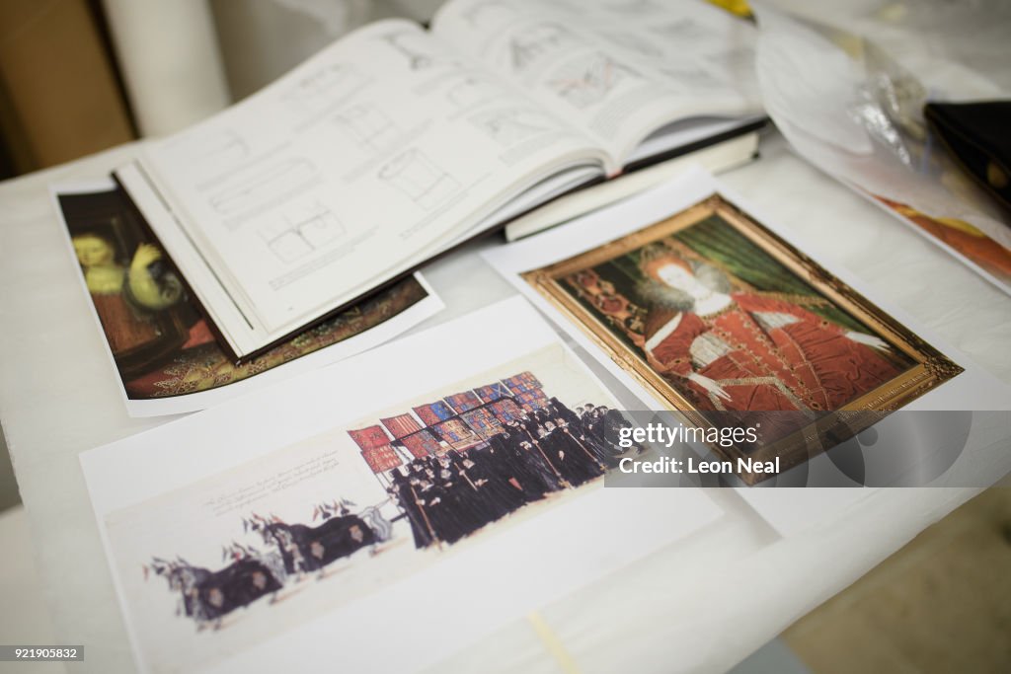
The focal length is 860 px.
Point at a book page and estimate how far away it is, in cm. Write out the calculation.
Location: (343, 178)
Endpoints: (169, 247), (533, 106)
Size in the image = sqrt((533 - 169)^2 + (247 - 106)^2) = 390 px
Physical size ≈ 28.1 cm
Depth = focal length * physical size / size in the image = 860 * 28.1 / 390 = 62.0 cm
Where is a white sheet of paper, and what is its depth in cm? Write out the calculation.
Location: (266, 375)
Endpoints: (93, 314), (438, 311)
Size in the image = sqrt((438 - 93)^2 + (314 - 311)^2) = 345 px
Physical size ≈ 21.8 cm
Depth = focal length * physical size / size in the image = 860 * 21.8 / 345 = 54.3 cm
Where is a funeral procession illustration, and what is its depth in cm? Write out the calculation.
Location: (423, 489)
Endpoints: (172, 590), (608, 409)
Size in the image = sqrt((608 - 172)^2 + (590 - 409)^2) = 472 px
Physical size ≈ 26.2 cm
Depth = focal length * physical size / size in the image = 860 * 26.2 / 472 = 47.7 cm
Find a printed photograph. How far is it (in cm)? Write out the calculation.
Location: (741, 329)
Endpoints: (522, 274), (926, 389)
Size in the image = sqrt((926 - 522)^2 + (389 - 274)^2) = 420 px
Physical size ≈ 27.1 cm
Depth = focal length * physical size / size in the image = 860 * 27.1 / 420 = 55.5 cm
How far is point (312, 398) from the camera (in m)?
0.520
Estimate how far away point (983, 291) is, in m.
0.585
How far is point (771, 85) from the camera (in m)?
0.683
